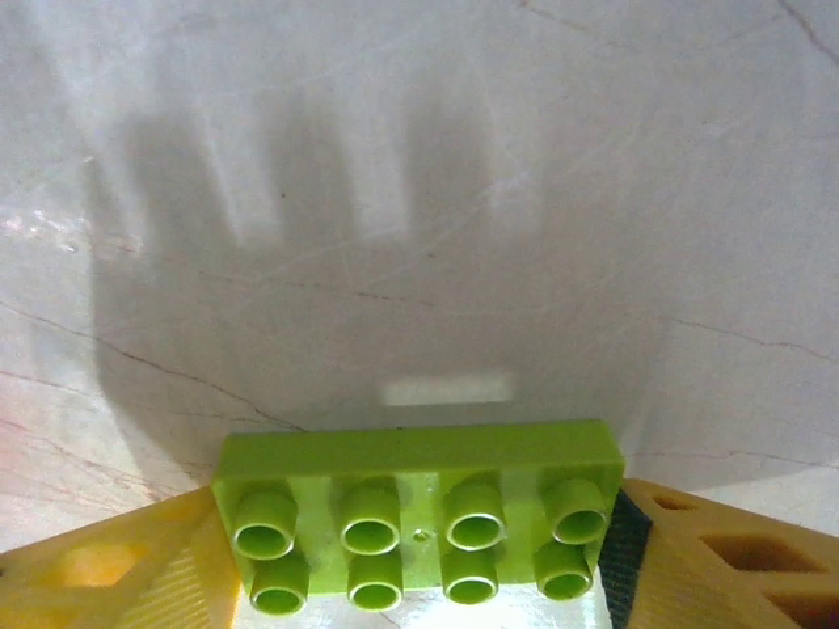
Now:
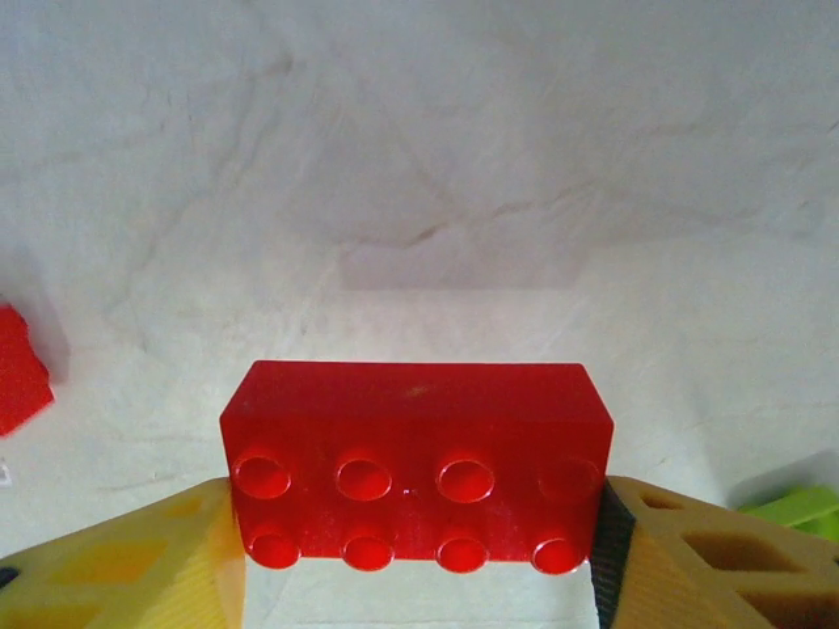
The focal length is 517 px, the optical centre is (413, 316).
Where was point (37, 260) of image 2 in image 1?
out of view
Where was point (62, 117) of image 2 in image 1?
out of view
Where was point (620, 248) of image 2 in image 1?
[641, 72]
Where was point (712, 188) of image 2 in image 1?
out of view
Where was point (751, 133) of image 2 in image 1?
out of view
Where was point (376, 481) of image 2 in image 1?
moved
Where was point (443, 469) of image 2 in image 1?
moved
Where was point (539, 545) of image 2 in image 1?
moved
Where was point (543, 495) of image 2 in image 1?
moved
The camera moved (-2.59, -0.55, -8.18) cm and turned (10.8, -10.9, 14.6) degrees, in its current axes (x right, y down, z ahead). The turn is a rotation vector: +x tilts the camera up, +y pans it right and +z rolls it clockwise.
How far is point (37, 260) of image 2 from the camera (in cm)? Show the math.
Same point in image 1: out of view, so can't triangulate
Estimated depth ≈ 14.3 cm
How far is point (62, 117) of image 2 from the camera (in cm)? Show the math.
Same point in image 1: out of view, so can't triangulate
Estimated depth ≈ 13.0 cm
